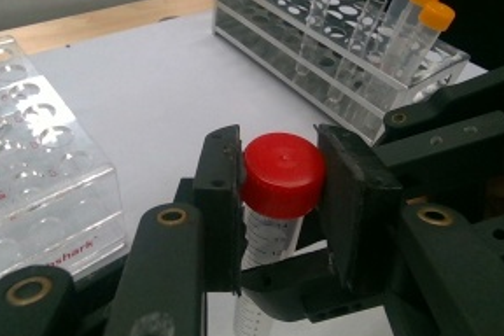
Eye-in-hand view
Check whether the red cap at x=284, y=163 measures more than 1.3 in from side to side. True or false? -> false
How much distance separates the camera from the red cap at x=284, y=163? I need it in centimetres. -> 9.9 cm
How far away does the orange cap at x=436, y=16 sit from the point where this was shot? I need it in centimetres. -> 25.4 cm
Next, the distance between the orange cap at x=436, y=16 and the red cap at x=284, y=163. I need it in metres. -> 0.218 m
